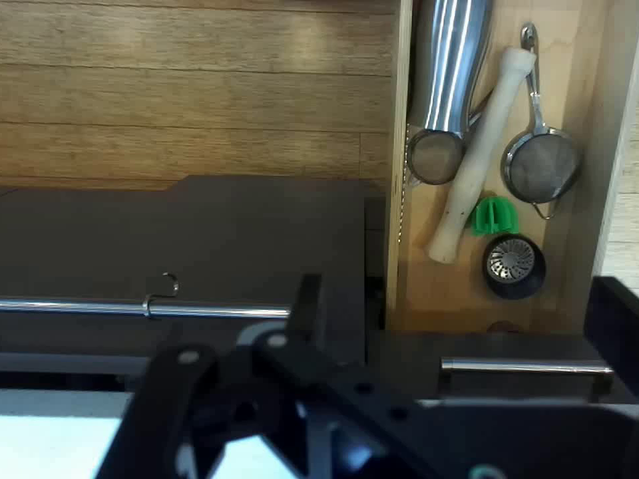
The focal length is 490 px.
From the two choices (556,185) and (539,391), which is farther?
(556,185)

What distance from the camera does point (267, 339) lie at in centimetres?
11.6

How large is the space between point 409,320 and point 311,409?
0.63m

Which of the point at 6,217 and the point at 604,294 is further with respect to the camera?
the point at 6,217

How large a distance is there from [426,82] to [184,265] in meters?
0.41

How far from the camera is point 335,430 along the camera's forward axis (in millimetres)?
90

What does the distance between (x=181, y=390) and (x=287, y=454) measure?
0.03 m

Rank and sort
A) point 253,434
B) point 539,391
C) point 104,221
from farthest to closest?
point 104,221 > point 539,391 > point 253,434

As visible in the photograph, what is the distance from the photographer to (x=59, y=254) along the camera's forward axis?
2.448 ft

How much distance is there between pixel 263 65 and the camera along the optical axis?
3.967 feet

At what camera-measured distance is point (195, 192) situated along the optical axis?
110.5cm

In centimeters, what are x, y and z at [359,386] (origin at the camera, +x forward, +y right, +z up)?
(9.2, 0.8, -2.8)

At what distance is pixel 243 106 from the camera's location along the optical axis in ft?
4.09

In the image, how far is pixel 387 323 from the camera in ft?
2.13

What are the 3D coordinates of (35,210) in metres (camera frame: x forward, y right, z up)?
(0.977, -0.534, 0.055)

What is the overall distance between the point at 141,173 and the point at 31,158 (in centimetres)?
28.3

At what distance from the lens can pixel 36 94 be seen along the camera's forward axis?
1.29 m

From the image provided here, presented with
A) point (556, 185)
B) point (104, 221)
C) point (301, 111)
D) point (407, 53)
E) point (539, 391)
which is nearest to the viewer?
point (539, 391)

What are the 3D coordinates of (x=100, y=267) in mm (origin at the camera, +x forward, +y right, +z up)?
(698, -298, -39)

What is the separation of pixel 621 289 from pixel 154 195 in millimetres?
1041

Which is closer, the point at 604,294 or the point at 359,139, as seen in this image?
the point at 604,294

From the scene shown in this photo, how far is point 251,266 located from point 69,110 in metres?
0.89

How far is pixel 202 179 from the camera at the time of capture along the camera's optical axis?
1.23 m
